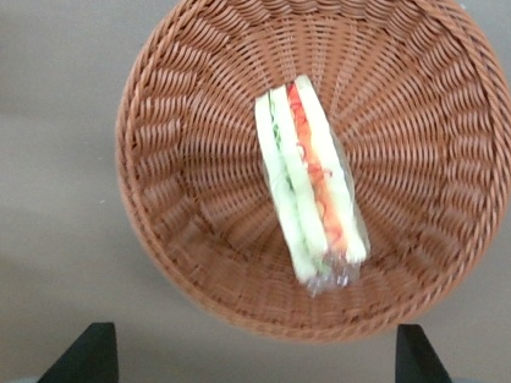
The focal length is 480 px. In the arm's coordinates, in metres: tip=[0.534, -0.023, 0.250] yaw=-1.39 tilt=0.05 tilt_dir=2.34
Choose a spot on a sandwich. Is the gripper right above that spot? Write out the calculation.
Sandwich: pixel (311, 181)
Spot straight below the gripper: (284, 216)
Gap right in the picture ≈ 0.018 m
Gap up in the picture ≈ 0.021 m
Picture right, in the arm's axes = (cos(yaw), sin(yaw)) = (cos(-1.39), sin(-1.39)) = (0.180, -0.984)
Picture up, in the arm's axes = (-sin(yaw), cos(yaw)) = (0.984, 0.180)
Move = gap right × picture right + gap up × picture up = 0.018 × (0.180, -0.984) + 0.021 × (0.984, 0.180) = (0.024, -0.014) m
Target = tip + move = (0.534, -0.023) + (0.024, -0.014) = (0.558, -0.037) m
Length of the move = √(0.024² + (-0.014)²) = 0.028 m
Lined up (within 0.02 m)? 0.028 ≥ 0.02, so no
